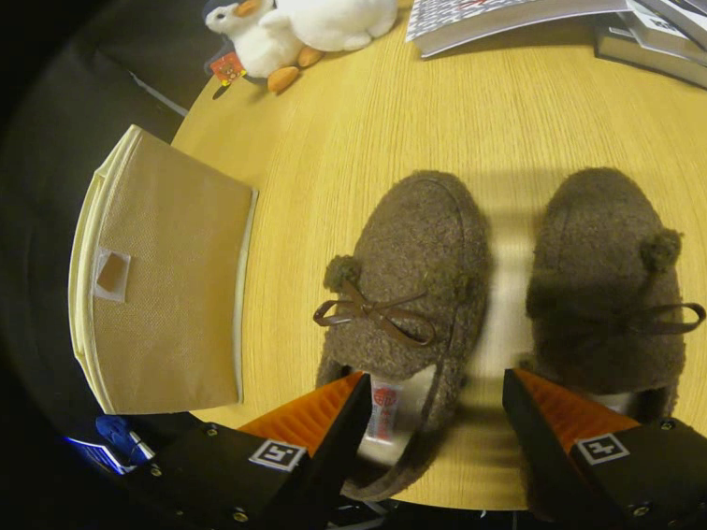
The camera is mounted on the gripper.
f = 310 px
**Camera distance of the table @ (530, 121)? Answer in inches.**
In camera coordinates, the table @ (530, 121) has a depth of 7.6in.

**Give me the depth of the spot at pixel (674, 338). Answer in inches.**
Looking through the camera, the spot at pixel (674, 338) is about 2.9in away.

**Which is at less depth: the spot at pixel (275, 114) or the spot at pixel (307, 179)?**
Out of the spot at pixel (275, 114) and the spot at pixel (307, 179), closest to the camera is the spot at pixel (307, 179).

